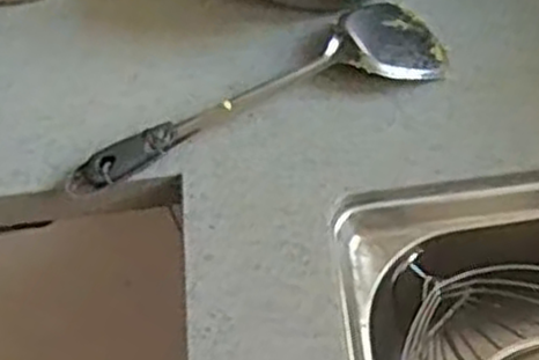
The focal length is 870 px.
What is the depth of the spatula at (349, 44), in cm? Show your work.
Opposite edges: (66, 182), (446, 56)
True span ≈ 33.4 cm
Span in the image = √((446 - 66)² + (182 - 56)²) = 400 px
Distance = focal length × true span / span in the image = 870 × 33.4 / 400 = 72.6 cm
